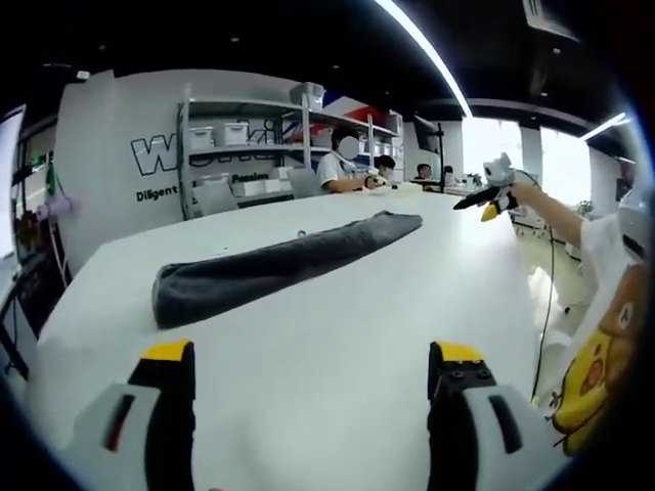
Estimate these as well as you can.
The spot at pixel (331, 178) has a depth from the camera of 1.613 metres.
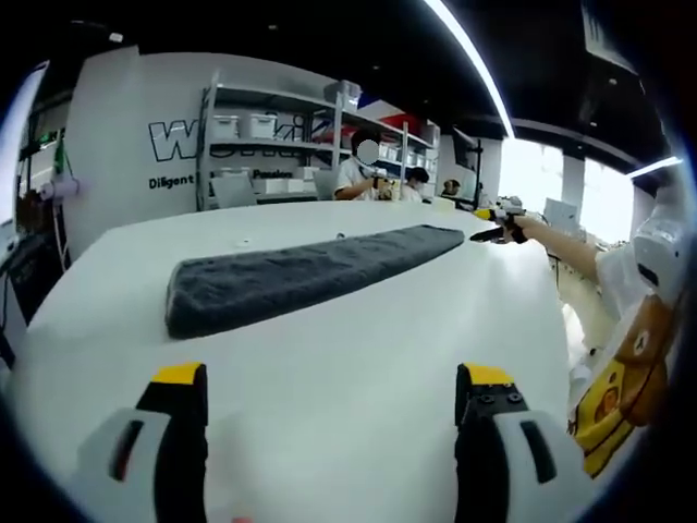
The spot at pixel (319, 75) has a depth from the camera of 2.649 metres.
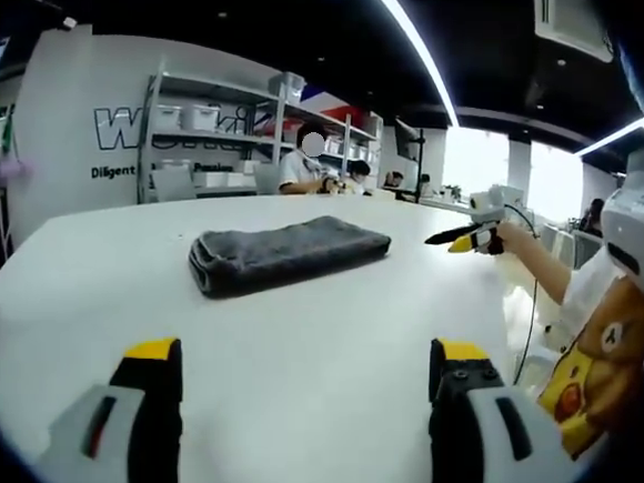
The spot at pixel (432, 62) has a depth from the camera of 2.138 metres.
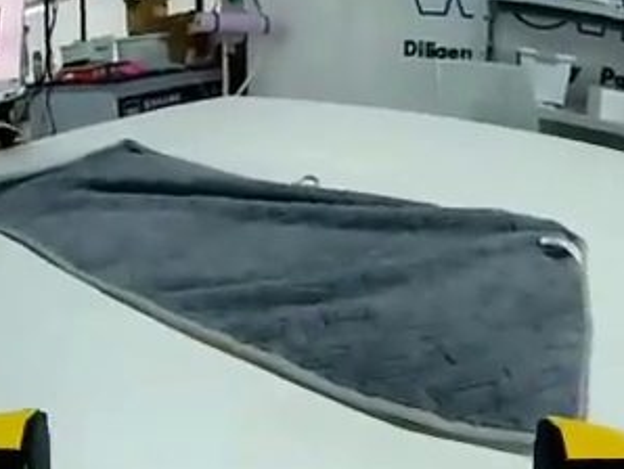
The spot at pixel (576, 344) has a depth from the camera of 0.257 metres.
